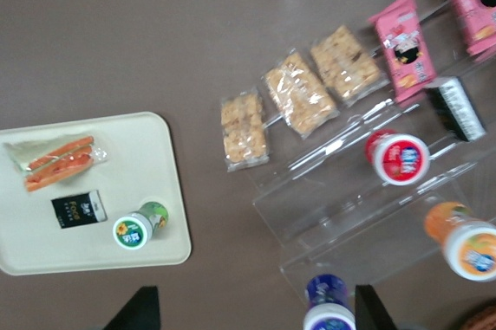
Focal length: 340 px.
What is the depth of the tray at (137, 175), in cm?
61.9
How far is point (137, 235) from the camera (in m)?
0.498
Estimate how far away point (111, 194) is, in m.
0.577
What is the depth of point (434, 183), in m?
0.518
